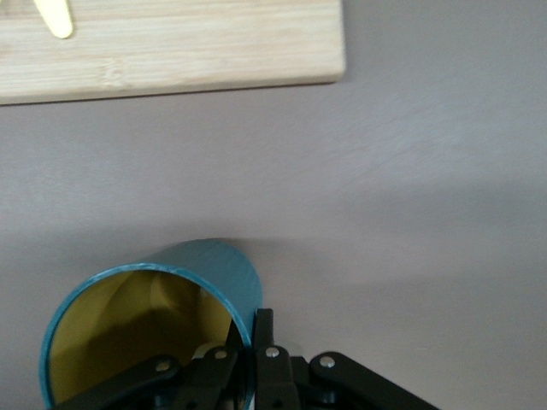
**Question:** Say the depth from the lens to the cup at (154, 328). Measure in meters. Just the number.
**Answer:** 0.208

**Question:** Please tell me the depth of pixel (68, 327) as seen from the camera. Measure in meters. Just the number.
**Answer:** 0.143

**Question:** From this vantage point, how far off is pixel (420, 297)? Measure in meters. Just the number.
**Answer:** 0.225

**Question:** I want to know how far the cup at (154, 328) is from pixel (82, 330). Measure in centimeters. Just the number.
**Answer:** 6.0

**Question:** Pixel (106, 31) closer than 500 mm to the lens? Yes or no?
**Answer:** yes

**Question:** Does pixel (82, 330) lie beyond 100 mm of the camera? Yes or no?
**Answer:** yes

